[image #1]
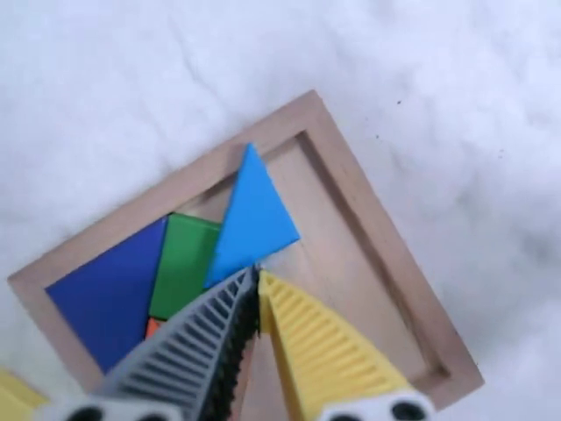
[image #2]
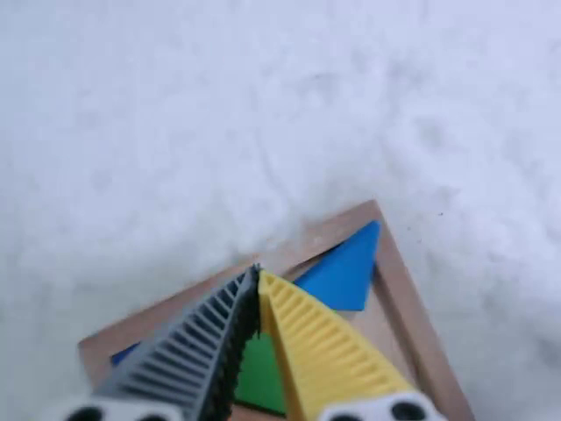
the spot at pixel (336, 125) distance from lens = 161 mm
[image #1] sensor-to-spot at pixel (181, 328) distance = 98 mm
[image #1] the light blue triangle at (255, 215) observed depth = 129 mm
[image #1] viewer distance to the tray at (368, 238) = 142 mm
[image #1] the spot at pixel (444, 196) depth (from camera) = 144 mm
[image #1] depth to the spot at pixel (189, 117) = 138 mm
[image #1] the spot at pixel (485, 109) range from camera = 142 mm
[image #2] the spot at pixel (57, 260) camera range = 152 mm
